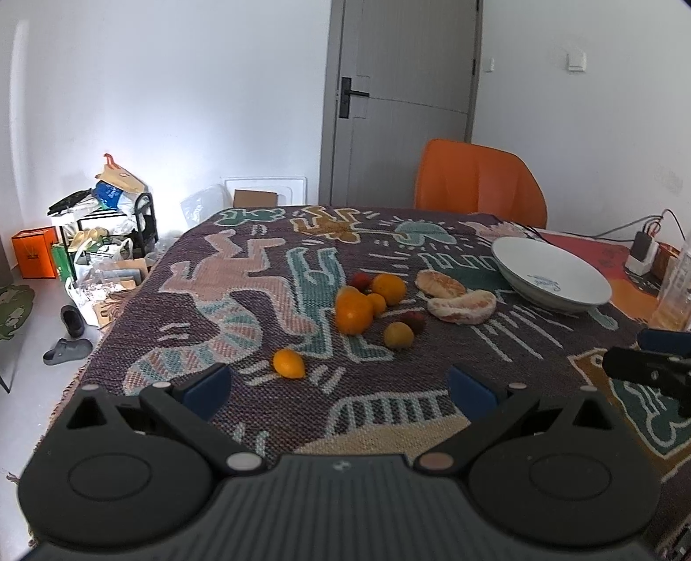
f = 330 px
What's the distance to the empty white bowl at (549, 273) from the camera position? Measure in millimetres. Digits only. 457
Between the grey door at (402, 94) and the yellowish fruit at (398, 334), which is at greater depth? grey door
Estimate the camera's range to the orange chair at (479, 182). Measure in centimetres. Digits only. 93.9
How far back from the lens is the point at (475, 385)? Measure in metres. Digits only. 0.108
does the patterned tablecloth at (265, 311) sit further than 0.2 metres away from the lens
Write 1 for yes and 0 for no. 1
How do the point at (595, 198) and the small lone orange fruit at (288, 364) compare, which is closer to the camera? small lone orange fruit at (288, 364)
